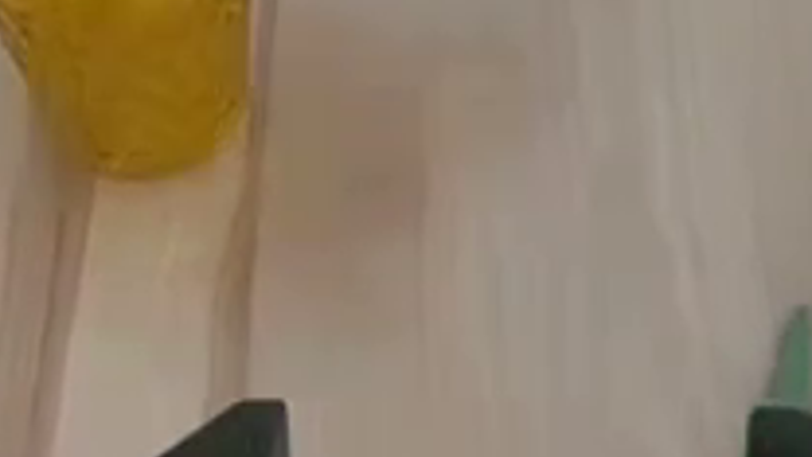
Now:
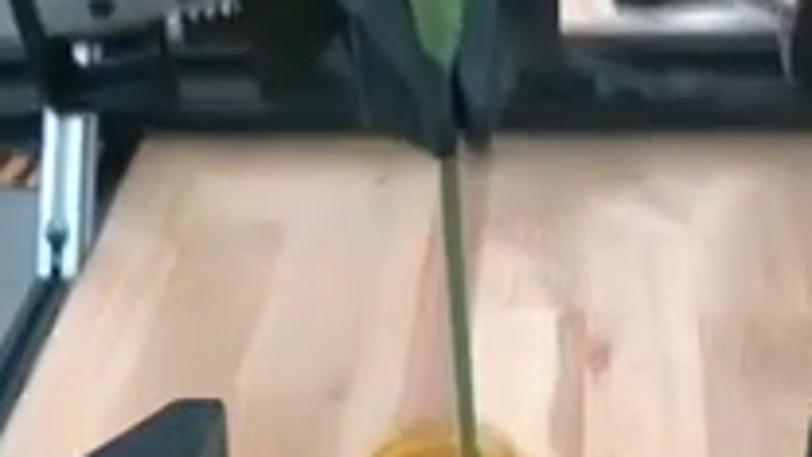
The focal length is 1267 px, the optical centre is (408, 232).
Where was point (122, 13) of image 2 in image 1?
out of view
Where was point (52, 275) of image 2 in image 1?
out of view
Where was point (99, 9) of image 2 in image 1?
out of view
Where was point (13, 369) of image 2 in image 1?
out of view
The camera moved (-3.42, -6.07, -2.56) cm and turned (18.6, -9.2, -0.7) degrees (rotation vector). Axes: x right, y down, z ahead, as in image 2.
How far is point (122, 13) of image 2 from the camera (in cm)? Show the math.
In image 1: out of view, so can't triangulate
Estimated depth: about 30.9 cm
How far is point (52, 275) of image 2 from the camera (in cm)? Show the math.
In image 1: out of view, so can't triangulate
Estimated depth: about 57.6 cm
